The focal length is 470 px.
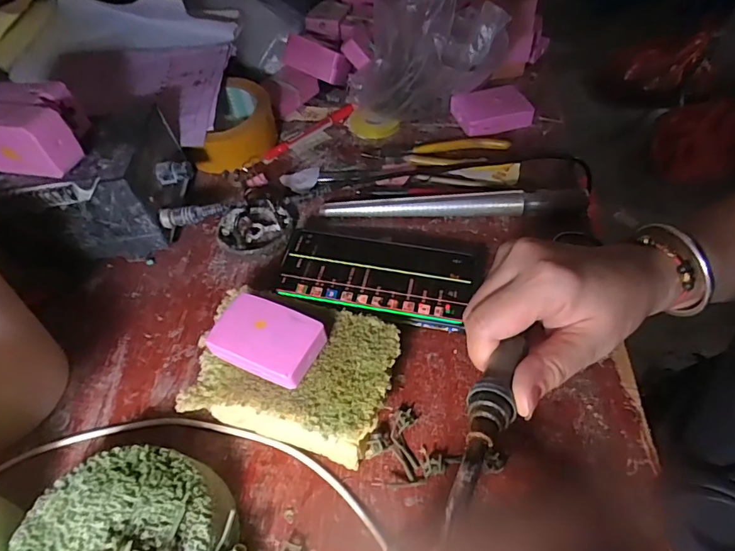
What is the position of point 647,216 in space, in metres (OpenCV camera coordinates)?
(0.988, -0.207, 1.644)

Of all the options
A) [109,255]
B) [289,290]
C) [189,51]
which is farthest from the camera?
[189,51]

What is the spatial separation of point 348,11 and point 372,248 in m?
0.39

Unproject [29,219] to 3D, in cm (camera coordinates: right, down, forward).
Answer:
(-27.7, -4.6, 39.9)

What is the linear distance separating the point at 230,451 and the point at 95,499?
0.08 meters

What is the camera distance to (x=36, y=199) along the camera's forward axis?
15.11 inches

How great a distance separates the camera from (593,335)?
242mm

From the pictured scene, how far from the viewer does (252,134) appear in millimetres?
507

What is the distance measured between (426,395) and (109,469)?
0.661ft

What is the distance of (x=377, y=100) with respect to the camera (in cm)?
49.9

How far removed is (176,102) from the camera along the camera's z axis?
0.50 metres

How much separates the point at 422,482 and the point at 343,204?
25.8 cm

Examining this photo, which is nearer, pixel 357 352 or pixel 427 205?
pixel 357 352

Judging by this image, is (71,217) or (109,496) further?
(71,217)

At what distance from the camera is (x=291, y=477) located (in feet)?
1.01

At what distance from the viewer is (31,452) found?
0.33 m

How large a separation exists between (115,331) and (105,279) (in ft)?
0.20

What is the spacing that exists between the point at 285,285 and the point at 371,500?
171 millimetres

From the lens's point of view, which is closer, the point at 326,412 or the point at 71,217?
the point at 326,412

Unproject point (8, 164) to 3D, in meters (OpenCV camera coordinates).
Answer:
(-0.283, -0.088, 0.383)

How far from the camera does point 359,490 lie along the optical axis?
29.9 cm

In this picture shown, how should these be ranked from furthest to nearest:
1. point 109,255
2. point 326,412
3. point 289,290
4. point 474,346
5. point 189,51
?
point 189,51 → point 109,255 → point 289,290 → point 326,412 → point 474,346

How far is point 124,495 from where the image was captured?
0.26 m
